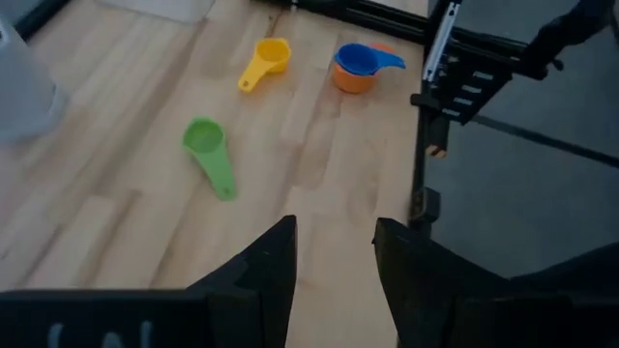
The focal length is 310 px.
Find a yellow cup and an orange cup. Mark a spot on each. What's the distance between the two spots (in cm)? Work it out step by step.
Yellow cup: at (272, 53), depth ~ 60.3 cm
Orange cup: at (353, 83), depth ~ 59.1 cm
Gap in the image plane ~ 16.7 cm
Depth gap = 60.3 - 59.1 = 1.2 cm
Total distance = sqrt(gap in the image plane**2 + depth gap**2) = sqrt(16.7**2 + 1.2**2) = 16.7 cm
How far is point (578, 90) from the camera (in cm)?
220.2
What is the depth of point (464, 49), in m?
0.708
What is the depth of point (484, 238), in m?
1.524
